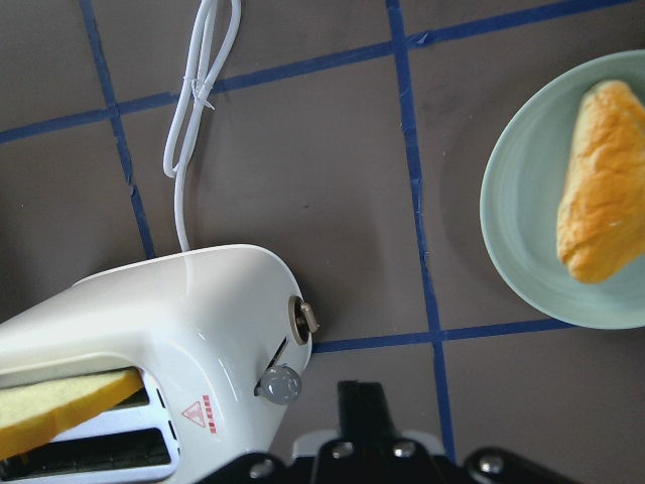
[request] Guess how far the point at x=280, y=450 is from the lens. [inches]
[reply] About 18.0in.
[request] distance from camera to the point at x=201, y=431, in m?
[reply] About 0.269m.
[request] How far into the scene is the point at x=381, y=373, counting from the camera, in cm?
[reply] About 42.1cm.
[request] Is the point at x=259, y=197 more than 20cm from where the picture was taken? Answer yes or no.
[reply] Yes.
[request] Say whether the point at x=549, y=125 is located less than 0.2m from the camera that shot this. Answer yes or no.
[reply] No.
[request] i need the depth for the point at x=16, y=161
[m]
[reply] About 0.428m.
